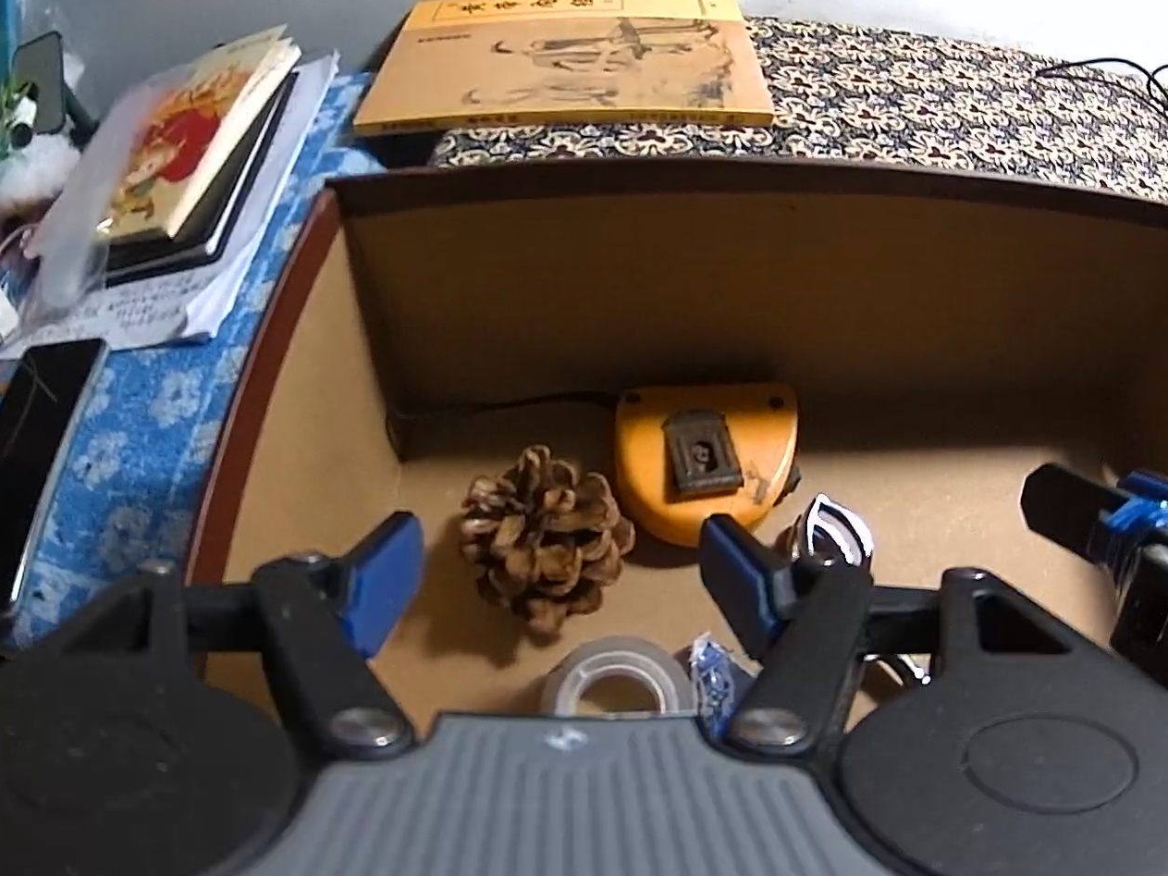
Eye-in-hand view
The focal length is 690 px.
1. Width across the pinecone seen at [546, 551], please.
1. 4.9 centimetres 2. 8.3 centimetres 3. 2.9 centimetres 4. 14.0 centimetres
1.
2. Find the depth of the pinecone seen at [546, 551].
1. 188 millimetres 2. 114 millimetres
1.
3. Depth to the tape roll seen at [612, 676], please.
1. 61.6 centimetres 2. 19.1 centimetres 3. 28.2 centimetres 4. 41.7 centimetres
2.
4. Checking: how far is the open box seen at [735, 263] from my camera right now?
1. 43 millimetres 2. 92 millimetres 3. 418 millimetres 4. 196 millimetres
4.
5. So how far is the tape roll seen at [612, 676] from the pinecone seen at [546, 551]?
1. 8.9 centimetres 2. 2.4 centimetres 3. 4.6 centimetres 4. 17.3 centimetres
3.
